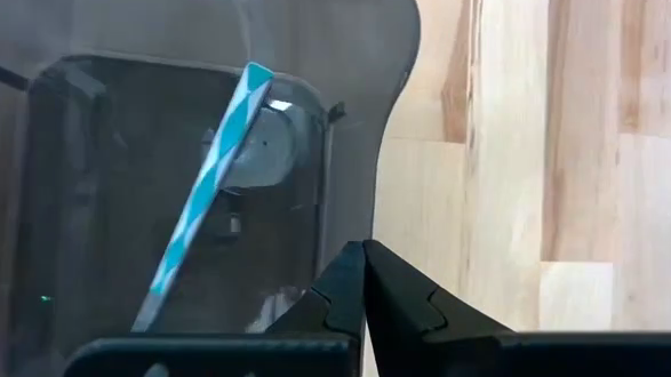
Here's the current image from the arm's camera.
Let me know the depth of the dark translucent plastic bin located at (102, 135). Report lengths in meters. No need to be exact. Answer in a sentence. It's 0.15 meters away.
Is pixel (71, 27) farther from the camera than pixel (513, 9), or is it the other way around? Answer in a sentence. Pixel (513, 9) is further away.
What's the range from the camera to the teal-handled spoon located at (209, 179)? Report lengths in meters. No need to be exact. Tell me briefly. 0.15 meters from the camera.
Straight-line distance, the teal-handled spoon located at (209, 179) to the dark translucent plastic bin located at (102, 135)? Report lengths in meters. No need to be exact. Tell me briefly. About 0.05 meters, straight-line.
What's the 3D distance pixel (513, 9) to pixel (592, 299)? Report lengths in meters. No need to be exact. Tell me briefly. approx 0.15 meters
Is pixel (385, 71) more than 0.1 meters from where the picture was taken? Yes.
Estimate depth: pixel (592, 299). Report lengths in meters. No need to be exact. Tell me briefly. Close to 0.19 meters.
